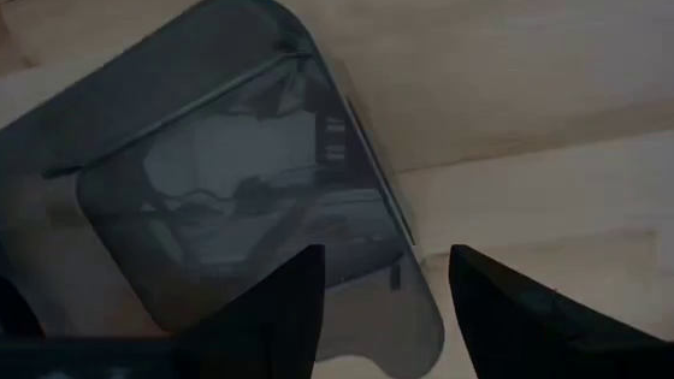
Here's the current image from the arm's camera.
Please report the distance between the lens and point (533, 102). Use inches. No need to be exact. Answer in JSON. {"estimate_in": 7}
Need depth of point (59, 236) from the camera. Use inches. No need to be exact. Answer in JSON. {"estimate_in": 10}
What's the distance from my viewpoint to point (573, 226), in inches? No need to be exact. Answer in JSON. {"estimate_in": 8}
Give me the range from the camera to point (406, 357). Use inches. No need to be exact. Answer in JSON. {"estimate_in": 9}
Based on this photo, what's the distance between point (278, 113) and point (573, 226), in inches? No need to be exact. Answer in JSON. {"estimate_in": 7}
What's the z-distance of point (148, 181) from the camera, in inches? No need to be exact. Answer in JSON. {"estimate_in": 9}
